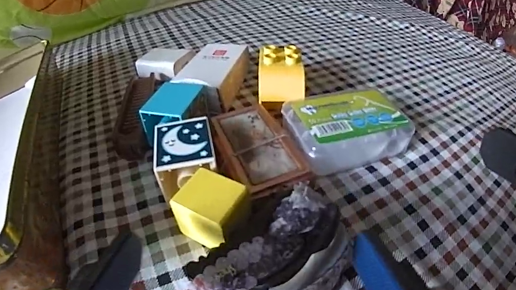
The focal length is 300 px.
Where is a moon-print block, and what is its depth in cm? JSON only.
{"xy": [183, 144], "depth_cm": 15.7}
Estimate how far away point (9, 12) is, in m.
0.286
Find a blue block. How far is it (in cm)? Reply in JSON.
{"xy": [171, 106], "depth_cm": 18.5}
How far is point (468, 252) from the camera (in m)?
0.127
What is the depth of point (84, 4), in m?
0.350
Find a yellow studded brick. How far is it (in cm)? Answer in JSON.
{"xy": [281, 74], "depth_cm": 20.4}
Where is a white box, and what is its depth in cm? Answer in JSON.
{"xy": [216, 66], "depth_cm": 23.1}
